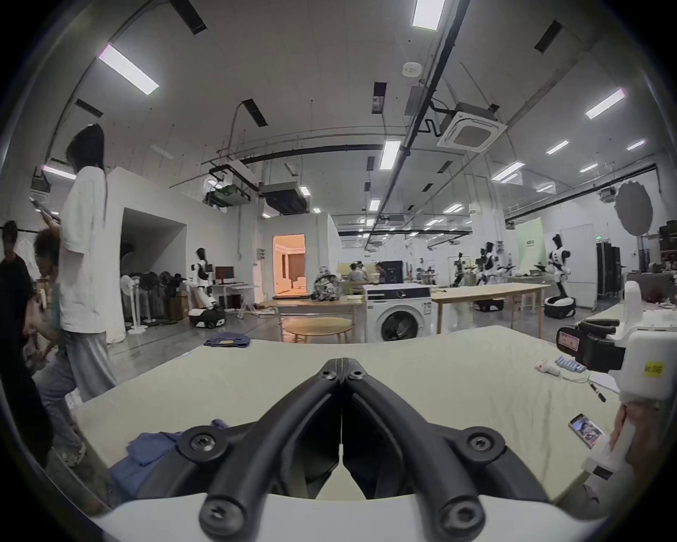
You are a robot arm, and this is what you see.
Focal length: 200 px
pixel x=475, y=234 distance from viewpoint	6.14 m
pixel x=479, y=389 vs pixel x=250, y=194 farther	Pixel x=250, y=194
nearer the camera, pixel x=186, y=138 or pixel x=483, y=163	Pixel x=186, y=138
depth reading for pixel x=445, y=164	6.83 m
3D dist pixel x=483, y=163 to pixel x=445, y=164	1.66 m
estimated depth of pixel x=369, y=361	0.92 m
d(pixel x=186, y=138, pixel x=369, y=361)	7.64 m
